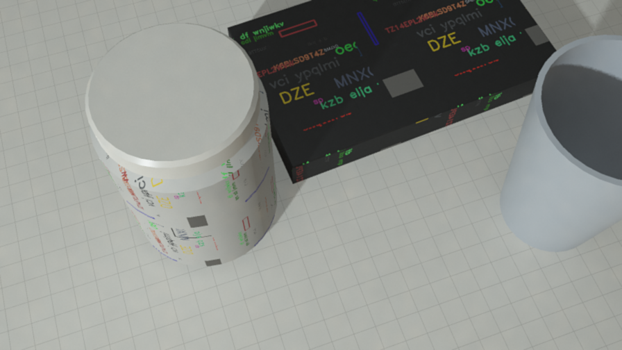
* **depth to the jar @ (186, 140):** 28.5 cm
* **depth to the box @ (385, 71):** 42.6 cm
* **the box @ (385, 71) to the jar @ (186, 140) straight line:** 18.0 cm
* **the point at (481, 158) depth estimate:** 42.3 cm
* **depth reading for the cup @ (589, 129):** 38.0 cm
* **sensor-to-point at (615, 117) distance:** 36.4 cm
